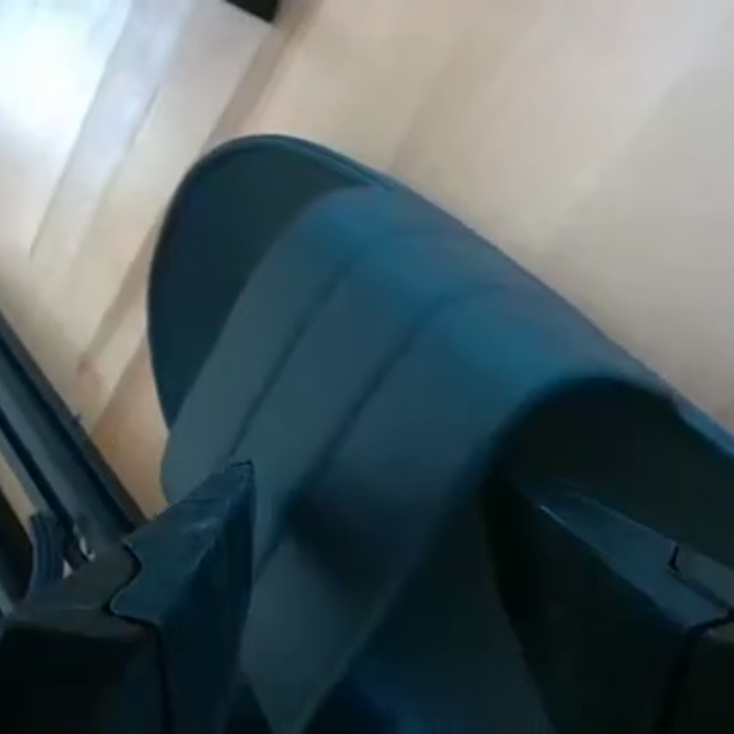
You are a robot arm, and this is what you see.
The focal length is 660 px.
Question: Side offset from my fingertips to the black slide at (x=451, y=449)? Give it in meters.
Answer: 0.011m to the right

